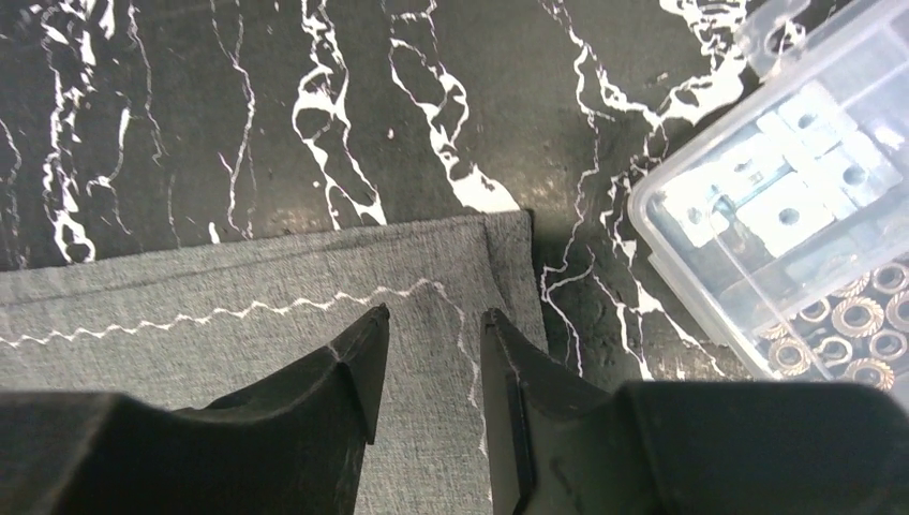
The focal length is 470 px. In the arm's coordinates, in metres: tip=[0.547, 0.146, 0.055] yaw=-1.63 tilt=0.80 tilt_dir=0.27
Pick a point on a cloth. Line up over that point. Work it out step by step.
Cloth: pixel (162, 326)
Spot straight below the gripper: (461, 296)
Offset right in the image ≈ -0.153 m
Offset up in the image ≈ -0.024 m
Image right, in the arm's axes = (cos(yaw), sin(yaw)) = (cos(-1.63), sin(-1.63)) = (-0.059, -0.998)
Image up, in the arm's axes = (-sin(yaw), cos(yaw)) = (0.998, -0.059)
Move = offset right × image right + offset up × image up = -0.153 × (-0.059, -0.998) + (-0.024) × (0.998, -0.059) = (-0.015, 0.154) m
Target = tip + move = (0.547, 0.146) + (-0.015, 0.154) = (0.532, 0.300) m
Length of the move = √((-0.015)² + 0.154²) = 0.155 m
Lined up to begin with (within 0.02 m)? 0.155 ≥ 0.02, so no
